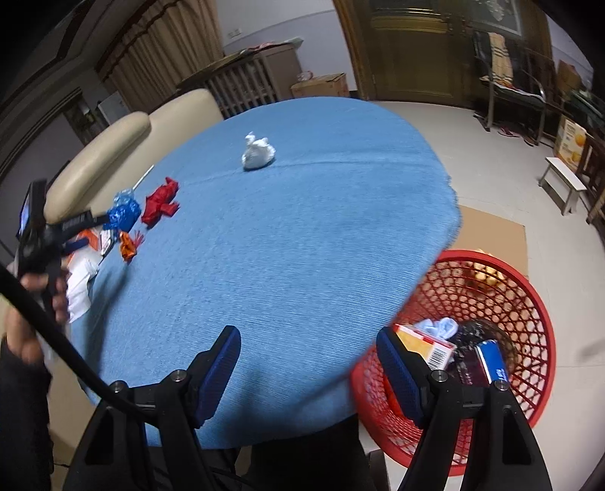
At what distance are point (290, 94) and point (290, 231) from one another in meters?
2.223

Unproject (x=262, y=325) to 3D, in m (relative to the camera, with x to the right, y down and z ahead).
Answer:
(-0.037, 0.050, 0.190)

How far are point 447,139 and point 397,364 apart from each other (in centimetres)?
183.2

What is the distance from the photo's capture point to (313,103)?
50.8 cm

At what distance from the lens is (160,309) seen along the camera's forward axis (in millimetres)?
235

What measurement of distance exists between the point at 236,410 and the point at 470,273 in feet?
0.931

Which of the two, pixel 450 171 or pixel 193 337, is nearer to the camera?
pixel 193 337

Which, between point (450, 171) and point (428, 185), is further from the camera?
point (450, 171)

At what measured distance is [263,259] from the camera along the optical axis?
23.1 cm

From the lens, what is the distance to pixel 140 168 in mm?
618

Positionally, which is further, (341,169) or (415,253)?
(341,169)

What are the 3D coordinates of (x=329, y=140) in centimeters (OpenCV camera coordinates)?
(3.9, -20.8, 34.3)

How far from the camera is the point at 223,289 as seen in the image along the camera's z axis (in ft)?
0.737

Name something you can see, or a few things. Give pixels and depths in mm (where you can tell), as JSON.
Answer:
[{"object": "red mesh basket", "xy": [529, 287]}, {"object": "red crumpled wrapper", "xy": [161, 202], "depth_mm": 367}, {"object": "blue crumpled bag", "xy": [123, 213], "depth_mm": 370}, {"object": "white paper ball", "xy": [257, 153], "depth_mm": 319}, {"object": "round blue table", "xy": [303, 246], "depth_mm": 227}, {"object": "orange wrapper", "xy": [127, 244], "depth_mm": 314}]

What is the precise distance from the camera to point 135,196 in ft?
1.736

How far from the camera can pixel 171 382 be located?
0.067m

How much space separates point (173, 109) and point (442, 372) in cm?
107.8

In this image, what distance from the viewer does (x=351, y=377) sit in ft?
0.605
